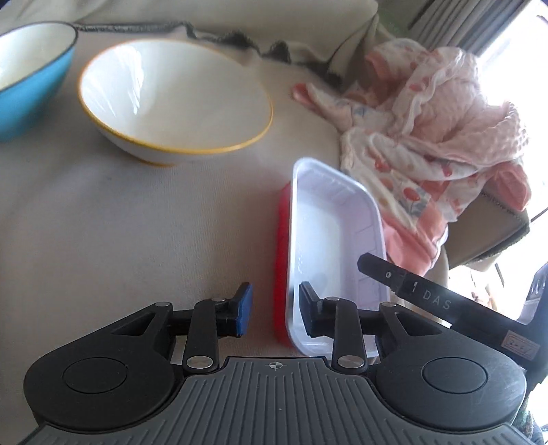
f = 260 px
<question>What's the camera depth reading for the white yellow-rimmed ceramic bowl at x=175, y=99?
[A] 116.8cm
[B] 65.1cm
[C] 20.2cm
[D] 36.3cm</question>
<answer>C</answer>
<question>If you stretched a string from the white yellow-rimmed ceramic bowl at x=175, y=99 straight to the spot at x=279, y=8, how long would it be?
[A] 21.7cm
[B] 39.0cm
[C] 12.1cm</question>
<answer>B</answer>
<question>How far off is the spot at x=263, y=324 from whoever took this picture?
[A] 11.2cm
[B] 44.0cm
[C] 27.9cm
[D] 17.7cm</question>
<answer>D</answer>
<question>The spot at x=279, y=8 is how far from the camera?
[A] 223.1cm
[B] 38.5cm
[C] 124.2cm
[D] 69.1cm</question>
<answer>B</answer>
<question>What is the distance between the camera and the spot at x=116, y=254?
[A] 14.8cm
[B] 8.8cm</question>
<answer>A</answer>
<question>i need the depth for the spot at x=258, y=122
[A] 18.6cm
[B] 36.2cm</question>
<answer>A</answer>
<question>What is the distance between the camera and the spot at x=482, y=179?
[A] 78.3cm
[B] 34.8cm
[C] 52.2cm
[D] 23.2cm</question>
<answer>B</answer>
